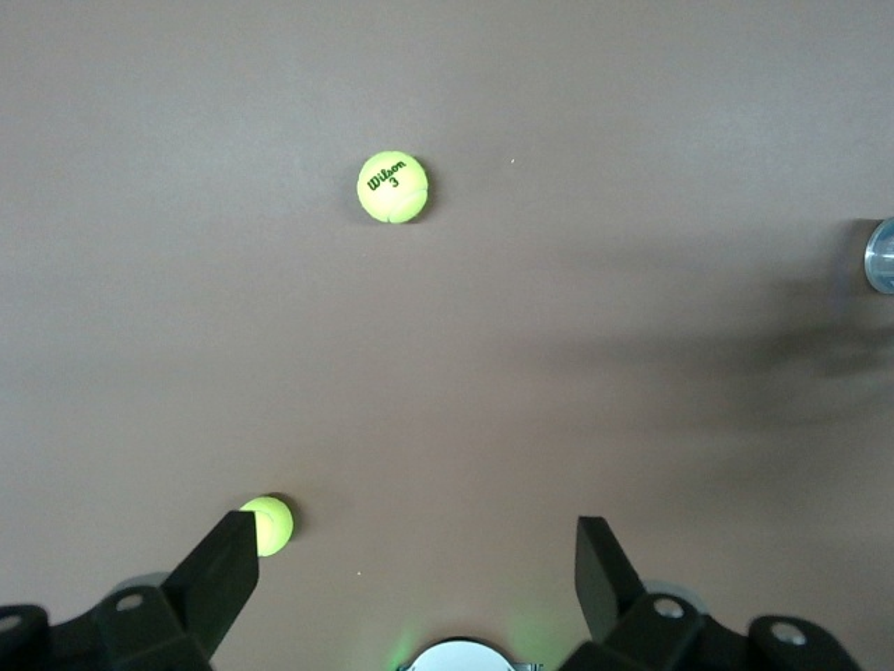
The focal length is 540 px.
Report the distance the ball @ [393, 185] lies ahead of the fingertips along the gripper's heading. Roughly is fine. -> 364 millimetres
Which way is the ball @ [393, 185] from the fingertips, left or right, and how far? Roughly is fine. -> Left 45 millimetres
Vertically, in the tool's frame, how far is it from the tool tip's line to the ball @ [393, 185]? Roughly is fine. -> Up 179 millimetres
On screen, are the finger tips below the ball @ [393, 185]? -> Yes
